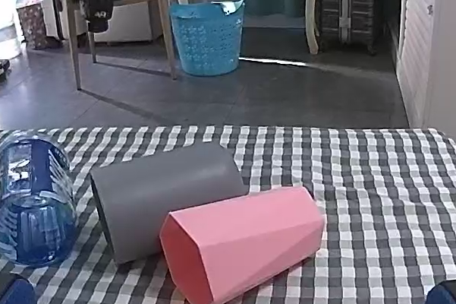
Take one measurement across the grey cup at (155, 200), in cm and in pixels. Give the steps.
Real size ≈ 10.4 cm
Opposite edges: (100, 220), (239, 172)
Size in pixels = sqrt((239 - 100)^2 + (220 - 172)^2) = 147 px
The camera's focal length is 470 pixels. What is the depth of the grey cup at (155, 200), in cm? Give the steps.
Distance = focal length * real size / size in pixels = 470 * 10.4 / 147 = 33.3 cm
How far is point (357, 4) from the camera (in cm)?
221.5
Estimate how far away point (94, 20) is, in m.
1.782
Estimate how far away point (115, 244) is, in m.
0.302
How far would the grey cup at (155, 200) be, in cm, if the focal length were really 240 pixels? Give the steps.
Distance = focal length * real size / size in pixels = 240 * 10.4 / 147 = 17.0 cm
